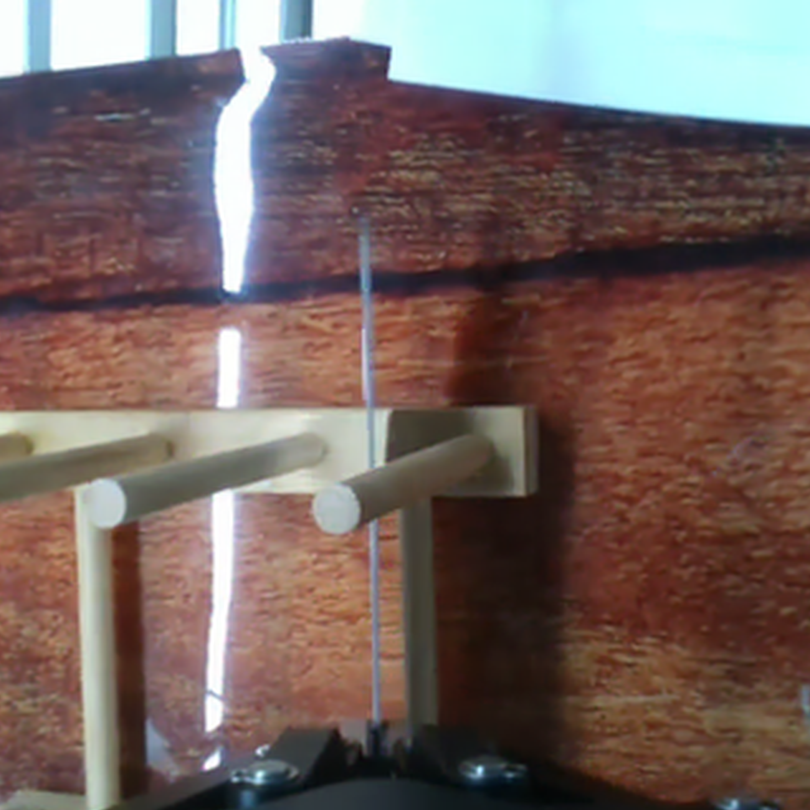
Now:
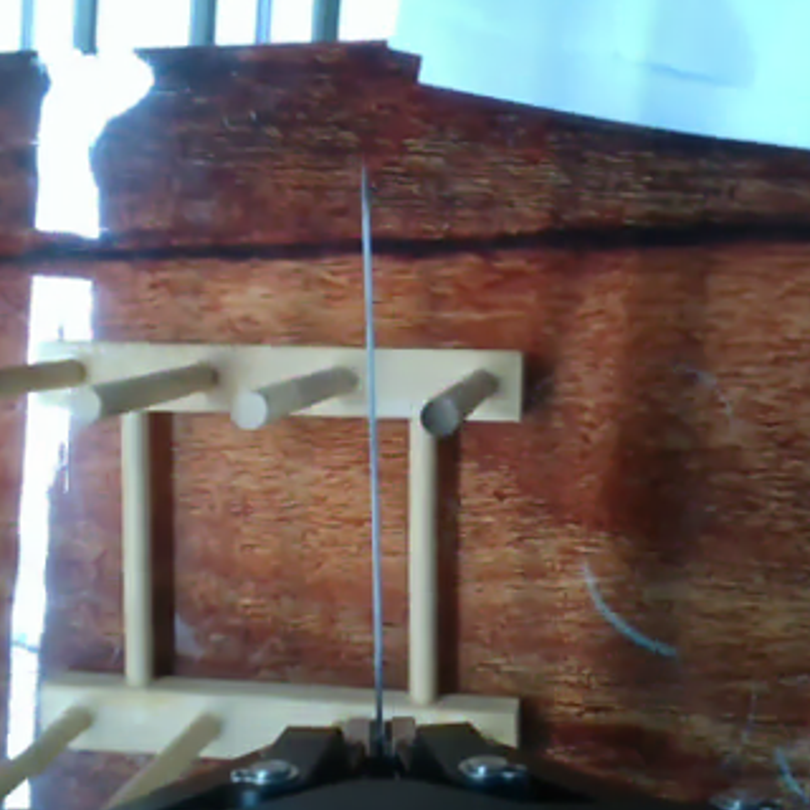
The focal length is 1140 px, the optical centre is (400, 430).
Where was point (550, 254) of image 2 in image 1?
[570, 284]
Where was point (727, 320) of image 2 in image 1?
[802, 361]
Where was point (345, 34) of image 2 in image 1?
[318, 31]
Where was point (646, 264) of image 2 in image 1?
[692, 292]
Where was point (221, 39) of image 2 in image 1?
[182, 47]
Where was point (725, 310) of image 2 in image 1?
[798, 348]
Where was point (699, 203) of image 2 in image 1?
[759, 212]
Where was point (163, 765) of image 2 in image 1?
out of view
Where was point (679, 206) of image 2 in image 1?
[732, 217]
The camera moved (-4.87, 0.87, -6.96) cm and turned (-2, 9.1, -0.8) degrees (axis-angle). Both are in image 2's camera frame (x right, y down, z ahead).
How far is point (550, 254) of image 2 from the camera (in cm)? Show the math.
Same point in image 1: (570, 284)
Lens distortion: small
Without the rotation = (570, 284) rotated by (2, -9.1, 0.8) degrees = (390, 246)
Shift in x = 390 - 550 = -160 px
Pixels from centre = 390 - 400 = -10 px
Depth = (focal length * move right - pixels from centre * move ahead) / shift = (1140 * (-4.87) - (-10) * (-6.96)) / (-160) = (-5551.8 - 69.6) / (-160) = -5621.4 / (-160) = 35.1 cm
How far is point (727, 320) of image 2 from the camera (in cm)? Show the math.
Same point in image 1: (802, 361)
Lens distortion: small
Without the rotation = (802, 361) rotated by (2, -9.1, 0.8) degrees = (610, 329)
Shift in x = 610 - 727 = -117 px
Pixels from centre = 610 - 400 = 210 px
Depth = (focal length * move right - pixels from centre * move ahead) / shift = (1140 * (-4.87) - 210 * (-6.96)) / (-117) = (-5551.8 - (-1461.6)) / (-117) = -4090.2 / (-117) = 35.0 cm
